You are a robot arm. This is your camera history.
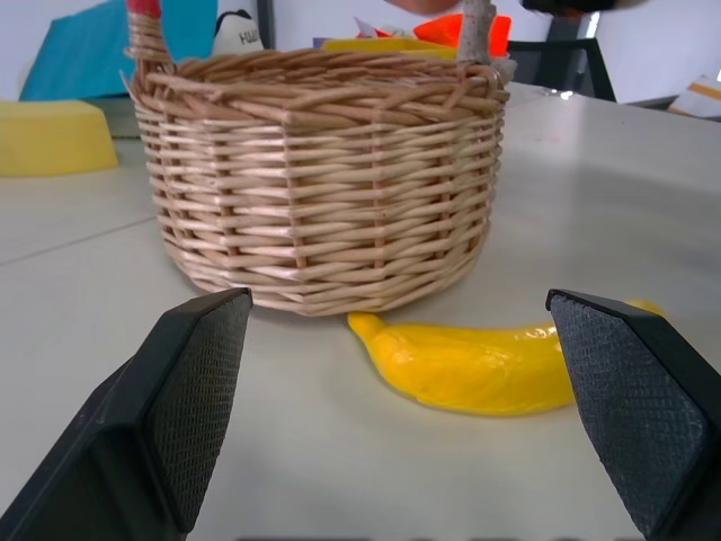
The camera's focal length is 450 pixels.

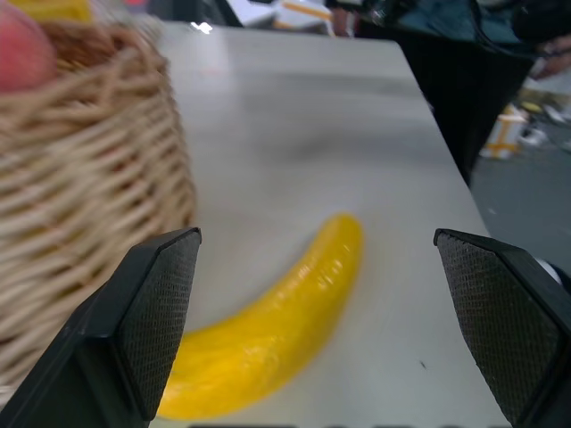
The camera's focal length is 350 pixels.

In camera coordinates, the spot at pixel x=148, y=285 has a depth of 6.8cm.
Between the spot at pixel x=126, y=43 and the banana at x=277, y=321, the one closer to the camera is the banana at x=277, y=321.
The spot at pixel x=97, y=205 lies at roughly 12.5cm from the camera.
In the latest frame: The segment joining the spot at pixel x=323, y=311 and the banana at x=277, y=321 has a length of 2.4cm.
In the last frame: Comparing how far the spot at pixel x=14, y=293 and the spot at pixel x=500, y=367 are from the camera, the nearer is the spot at pixel x=500, y=367.
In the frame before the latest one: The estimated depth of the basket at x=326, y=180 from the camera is 18.1cm.
